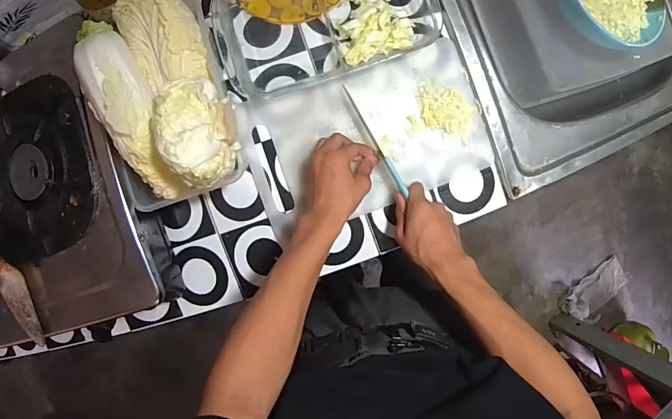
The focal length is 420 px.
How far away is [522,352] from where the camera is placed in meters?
0.37

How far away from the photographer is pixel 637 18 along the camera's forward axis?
1.454ft

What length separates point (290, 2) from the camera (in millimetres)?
520

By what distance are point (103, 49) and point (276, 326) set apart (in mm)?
335

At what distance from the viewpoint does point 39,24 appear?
50.1cm

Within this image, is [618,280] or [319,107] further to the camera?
[618,280]

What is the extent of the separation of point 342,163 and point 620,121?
47.5 cm

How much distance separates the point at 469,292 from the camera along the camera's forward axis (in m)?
0.43

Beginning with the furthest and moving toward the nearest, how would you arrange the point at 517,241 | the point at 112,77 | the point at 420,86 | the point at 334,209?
the point at 517,241, the point at 420,86, the point at 334,209, the point at 112,77

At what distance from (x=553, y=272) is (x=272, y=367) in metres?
1.37

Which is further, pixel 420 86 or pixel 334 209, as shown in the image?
pixel 420 86

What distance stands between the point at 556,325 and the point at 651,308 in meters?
0.60

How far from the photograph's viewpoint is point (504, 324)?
0.40m

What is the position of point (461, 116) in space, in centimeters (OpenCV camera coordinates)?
(17.2, -12.6, 53.9)

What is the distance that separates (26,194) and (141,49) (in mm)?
253

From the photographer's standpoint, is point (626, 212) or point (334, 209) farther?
point (626, 212)

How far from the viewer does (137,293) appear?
0.45 meters

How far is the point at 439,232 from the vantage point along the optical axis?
19.36 inches

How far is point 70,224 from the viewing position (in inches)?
17.05

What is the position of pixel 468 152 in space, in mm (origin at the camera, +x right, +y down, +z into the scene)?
(186, -78, 561)

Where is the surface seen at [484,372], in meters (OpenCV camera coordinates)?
(0.146, 0.170, 0.379)

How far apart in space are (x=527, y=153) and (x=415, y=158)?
6.81 inches

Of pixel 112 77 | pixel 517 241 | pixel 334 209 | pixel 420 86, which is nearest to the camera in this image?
pixel 112 77
